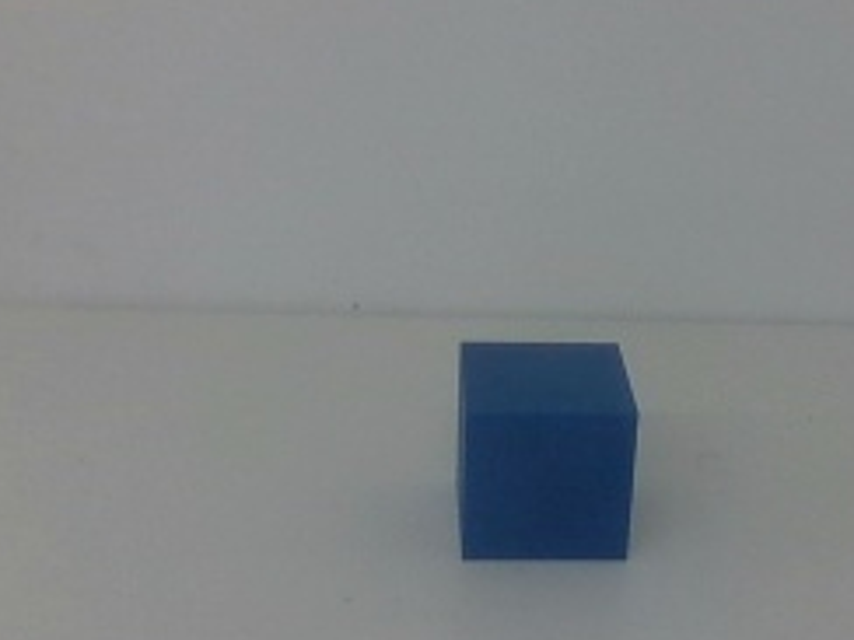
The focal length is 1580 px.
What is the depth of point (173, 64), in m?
0.604
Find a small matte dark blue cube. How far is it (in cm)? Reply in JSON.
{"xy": [547, 403], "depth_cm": 47.1}
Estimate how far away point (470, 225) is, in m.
0.635
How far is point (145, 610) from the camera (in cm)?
46.3
